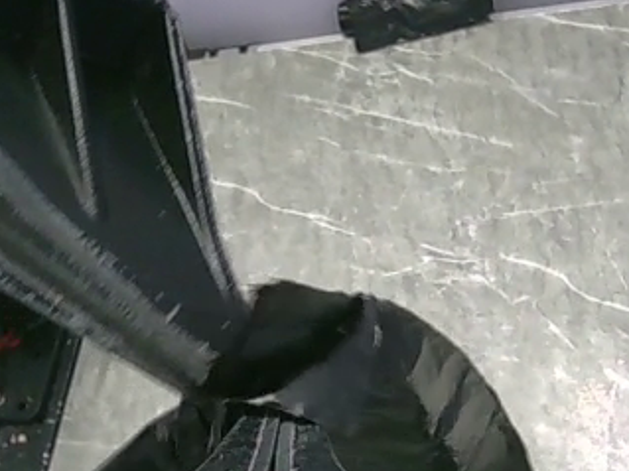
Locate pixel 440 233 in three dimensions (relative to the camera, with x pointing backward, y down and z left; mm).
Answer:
(-544, -1, -88)

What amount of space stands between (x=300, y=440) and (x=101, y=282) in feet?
0.131

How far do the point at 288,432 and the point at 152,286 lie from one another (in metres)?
0.032

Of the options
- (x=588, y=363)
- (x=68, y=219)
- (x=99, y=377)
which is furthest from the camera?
(x=99, y=377)

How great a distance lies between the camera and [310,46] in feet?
2.248

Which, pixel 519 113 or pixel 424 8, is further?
pixel 424 8

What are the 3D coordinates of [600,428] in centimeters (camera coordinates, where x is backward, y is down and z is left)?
(-44.0, 11.2, -16.6)

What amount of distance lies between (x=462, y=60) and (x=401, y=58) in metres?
0.050

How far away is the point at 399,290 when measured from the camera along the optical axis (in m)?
0.526

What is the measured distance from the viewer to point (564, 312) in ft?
1.595

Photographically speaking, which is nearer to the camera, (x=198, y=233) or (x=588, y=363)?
(x=198, y=233)

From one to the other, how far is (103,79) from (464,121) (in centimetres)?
46.9

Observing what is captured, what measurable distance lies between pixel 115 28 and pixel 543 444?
0.373 metres

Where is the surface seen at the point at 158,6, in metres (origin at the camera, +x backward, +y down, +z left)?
(-0.159, -0.045, 0.031)

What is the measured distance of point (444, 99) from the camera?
613mm

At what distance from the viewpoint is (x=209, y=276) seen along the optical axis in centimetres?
13.4

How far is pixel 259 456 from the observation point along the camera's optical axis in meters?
0.108

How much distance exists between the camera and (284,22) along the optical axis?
2.409 feet

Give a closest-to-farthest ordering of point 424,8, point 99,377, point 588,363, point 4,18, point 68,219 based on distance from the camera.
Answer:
point 68,219
point 4,18
point 588,363
point 99,377
point 424,8

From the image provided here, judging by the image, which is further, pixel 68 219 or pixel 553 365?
pixel 553 365

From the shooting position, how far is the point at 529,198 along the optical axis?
1.776 feet

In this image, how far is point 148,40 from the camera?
15.9cm

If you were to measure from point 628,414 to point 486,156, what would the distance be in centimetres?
21.4
